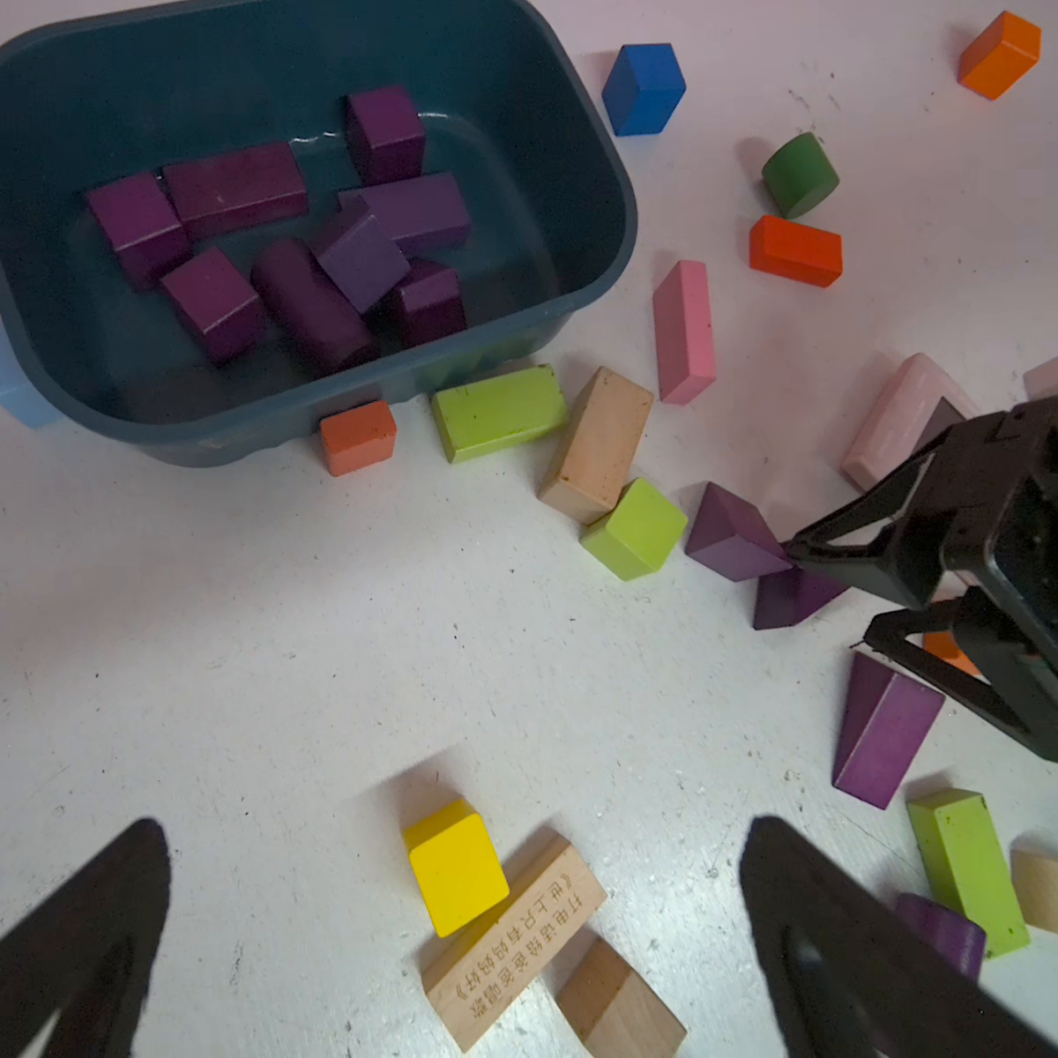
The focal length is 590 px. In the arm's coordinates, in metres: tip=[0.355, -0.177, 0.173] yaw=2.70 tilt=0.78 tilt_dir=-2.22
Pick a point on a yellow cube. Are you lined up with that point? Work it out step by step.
Yellow cube: pixel (454, 857)
Where the gripper would land if it went straight down: (379, 768)
Offset right in the image ≈ 0.024 m
Offset up in the image ≈ -0.026 m
Image right, in the arm's axes = (cos(yaw), sin(yaw)) = (cos(2.70), sin(2.70)) = (-0.904, 0.427)
Image up, in the arm's axes = (-sin(yaw), cos(yaw)) = (-0.427, -0.904)
Move = offset right × image right + offset up × image up = 0.024 × (-0.904, 0.427) + (-0.026) × (-0.427, -0.904) = (-0.011, 0.034) m
New position = tip + move = (0.355, -0.177) + (-0.011, 0.034) = (0.344, -0.143) m
Distance to move = √((-0.011)² + 0.034²) = 0.036 m
Lined up (within 0.02 m)? 0.036 ≥ 0.02, so no
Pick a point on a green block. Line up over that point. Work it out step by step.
Green block: pixel (965, 865)
Where the gripper would land if it went straight down: (379, 768)
Offset right in the image ≈ 0.259 m
Offset up in the image ≈ -0.042 m
Image right, in the arm's axes = (cos(yaw), sin(yaw)) = (cos(2.70), sin(2.70)) = (-0.904, 0.427)
Image up, in the arm's axes = (-sin(yaw), cos(yaw)) = (-0.427, -0.904)
Move = offset right × image right + offset up × image up = 0.259 × (-0.904, 0.427) + (-0.042) × (-0.427, -0.904) = (-0.216, 0.149) m
New position = tip + move = (0.355, -0.177) + (-0.216, 0.149) = (0.139, -0.028) m
Distance to move = √((-0.216)² + 0.149²) = 0.262 m
Lined up to begin with (within 0.02 m)? 0.262 ≥ 0.02, so no
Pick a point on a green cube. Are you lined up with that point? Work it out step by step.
Green cube: pixel (630, 538)
Where the gripper would land if it went straight down: (379, 768)
Offset right in the image ≈ 0.102 m
Offset up in the image ≈ 0.087 m
Image right, in the arm's axes = (cos(yaw), sin(yaw)) = (cos(2.70), sin(2.70)) = (-0.904, 0.427)
Image up, in the arm's axes = (-sin(yaw), cos(yaw)) = (-0.427, -0.904)
Move = offset right × image right + offset up × image up = 0.102 × (-0.904, 0.427) + 0.087 × (-0.427, -0.904) = (-0.129, -0.035) m
New position = tip + move = (0.355, -0.177) + (-0.129, -0.035) = (0.226, -0.212) m
Distance to move = √((-0.129)² + (-0.035)²) = 0.134 m
Lined up (within 0.02 m)? 0.134 ≥ 0.02, so no
